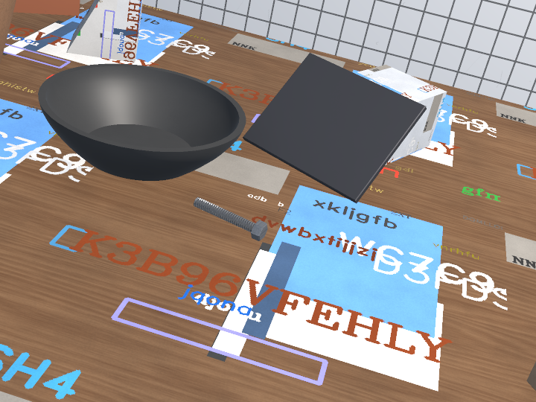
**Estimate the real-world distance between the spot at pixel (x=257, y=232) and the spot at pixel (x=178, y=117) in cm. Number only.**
13.2

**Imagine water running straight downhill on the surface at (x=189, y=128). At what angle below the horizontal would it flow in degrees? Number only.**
45

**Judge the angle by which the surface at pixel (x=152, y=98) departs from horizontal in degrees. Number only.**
50

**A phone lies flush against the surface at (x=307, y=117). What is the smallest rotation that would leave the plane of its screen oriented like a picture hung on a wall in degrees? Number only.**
47

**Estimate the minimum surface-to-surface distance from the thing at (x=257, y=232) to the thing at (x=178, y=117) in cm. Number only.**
1.9

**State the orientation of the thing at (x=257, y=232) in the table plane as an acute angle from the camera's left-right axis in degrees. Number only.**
29

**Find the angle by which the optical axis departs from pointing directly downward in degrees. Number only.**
61

